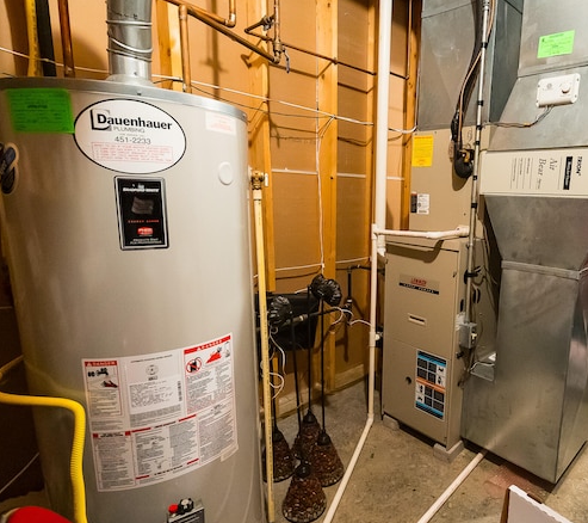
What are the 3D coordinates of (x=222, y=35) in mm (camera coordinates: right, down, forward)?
(-359, -1132, 1812)

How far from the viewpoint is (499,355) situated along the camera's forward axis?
5.88 ft

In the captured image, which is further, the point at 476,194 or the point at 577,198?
the point at 476,194

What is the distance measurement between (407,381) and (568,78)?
1.61 m

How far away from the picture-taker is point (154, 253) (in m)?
0.91

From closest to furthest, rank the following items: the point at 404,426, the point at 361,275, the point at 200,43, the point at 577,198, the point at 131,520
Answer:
the point at 131,520
the point at 577,198
the point at 200,43
the point at 404,426
the point at 361,275

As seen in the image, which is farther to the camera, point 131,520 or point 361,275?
point 361,275

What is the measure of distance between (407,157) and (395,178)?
0.60ft

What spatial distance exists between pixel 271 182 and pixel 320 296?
0.72 metres

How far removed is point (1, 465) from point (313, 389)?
1619 mm

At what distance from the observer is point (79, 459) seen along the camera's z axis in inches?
32.8

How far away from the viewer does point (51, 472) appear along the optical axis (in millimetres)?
1044

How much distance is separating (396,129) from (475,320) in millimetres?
1450

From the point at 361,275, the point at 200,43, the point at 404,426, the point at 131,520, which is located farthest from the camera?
the point at 361,275

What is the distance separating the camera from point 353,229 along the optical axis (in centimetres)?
257

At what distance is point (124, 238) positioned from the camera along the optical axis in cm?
88

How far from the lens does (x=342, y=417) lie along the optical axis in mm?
2296

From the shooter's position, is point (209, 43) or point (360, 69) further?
point (360, 69)

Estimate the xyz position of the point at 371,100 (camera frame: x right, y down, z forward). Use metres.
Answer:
(0.53, -1.10, 2.47)

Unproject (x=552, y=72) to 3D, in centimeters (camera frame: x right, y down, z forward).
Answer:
(109, -79, 151)

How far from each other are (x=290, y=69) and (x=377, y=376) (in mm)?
2151

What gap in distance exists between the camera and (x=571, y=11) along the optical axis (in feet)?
4.76

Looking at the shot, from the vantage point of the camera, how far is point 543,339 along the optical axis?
162 centimetres
